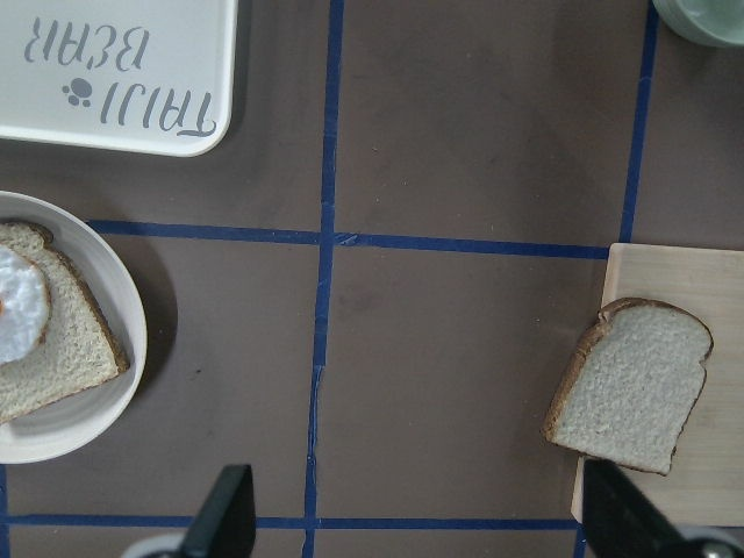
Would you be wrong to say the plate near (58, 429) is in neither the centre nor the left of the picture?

yes

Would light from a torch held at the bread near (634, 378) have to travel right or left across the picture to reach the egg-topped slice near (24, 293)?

left

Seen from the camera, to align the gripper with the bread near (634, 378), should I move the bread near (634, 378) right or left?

left

